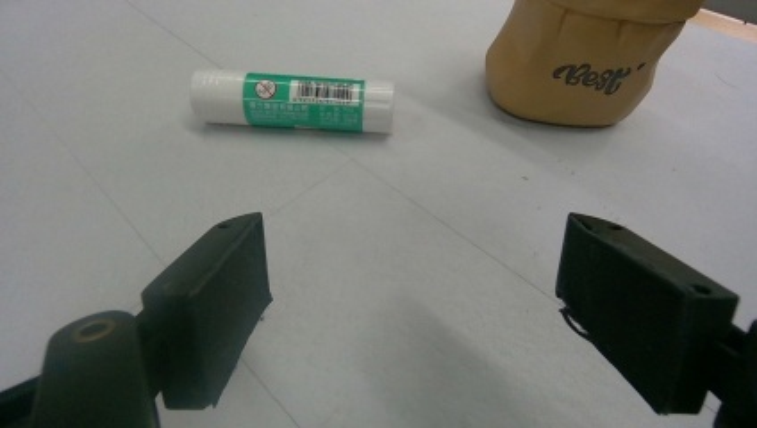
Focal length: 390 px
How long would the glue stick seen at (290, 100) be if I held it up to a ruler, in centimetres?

About 9.6 cm

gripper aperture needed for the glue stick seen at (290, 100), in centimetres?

About 2.4 cm

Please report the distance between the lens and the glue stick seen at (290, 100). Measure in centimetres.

About 18.2 cm

